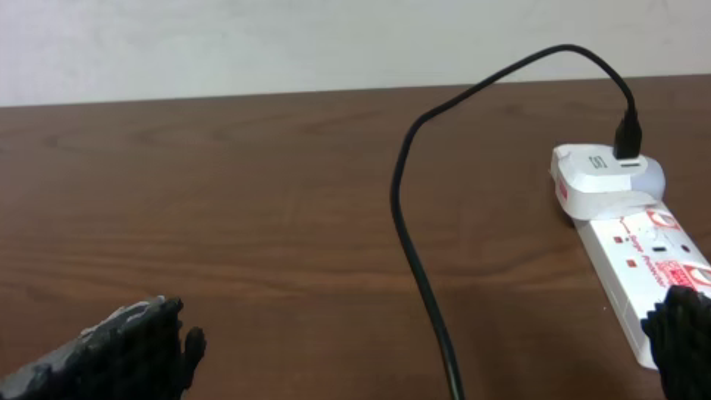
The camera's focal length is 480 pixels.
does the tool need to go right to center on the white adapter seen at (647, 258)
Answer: yes
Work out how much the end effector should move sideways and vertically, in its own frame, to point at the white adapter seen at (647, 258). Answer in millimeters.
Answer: 152mm to the right; 107mm down
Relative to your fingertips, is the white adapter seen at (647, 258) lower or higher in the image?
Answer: higher
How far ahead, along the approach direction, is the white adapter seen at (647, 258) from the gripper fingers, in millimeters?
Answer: 179mm
